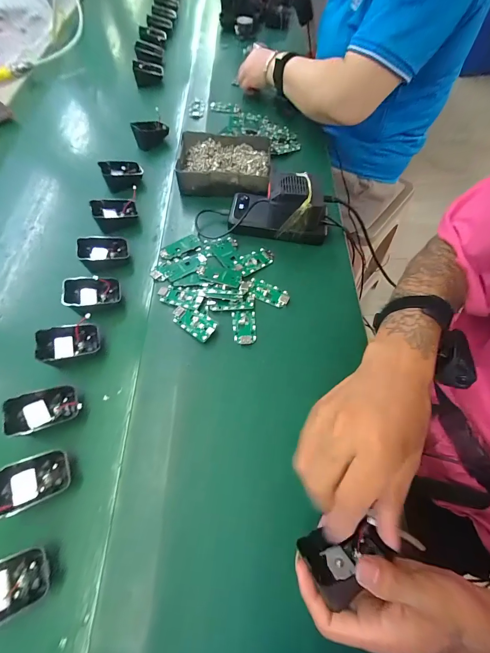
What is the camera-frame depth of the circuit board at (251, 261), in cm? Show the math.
Opposite edges: (236, 270), (270, 251)
Real size parallel to the image plane ≈ 5.9 cm
Size in the image = sqrt((270 - 236)^2 + (270 - 251)^2) = 39 px
Focal length ≈ 290 px
Depth = focal length * real size / size in the image = 290 * 5.9 / 39 = 43.9 cm
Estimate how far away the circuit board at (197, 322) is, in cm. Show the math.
Opposite edges: (176, 307), (212, 335)
Real size parallel to the image plane ≈ 6.0 cm
Size in the image = sqrt((212 - 176)^2 + (335 - 307)^2) = 46 px
Depth = focal length * real size / size in the image = 290 * 6.0 / 46 = 37.8 cm
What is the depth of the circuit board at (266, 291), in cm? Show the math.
Opposite edges: (247, 283), (289, 301)
Real size parallel to the image plane ≈ 6.6 cm
Size in the image = sqrt((289 - 247)^2 + (301 - 283)^2) = 46 px
Depth = focal length * real size / size in the image = 290 * 6.6 / 46 = 41.6 cm
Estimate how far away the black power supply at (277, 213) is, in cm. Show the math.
Opposite edges: (230, 208), (325, 208)
Real size parallel to the image plane ≈ 14.6 cm
Size in the image = 325 - 230 = 95 px
Depth = focal length * real size / size in the image = 290 * 14.6 / 95 = 44.6 cm
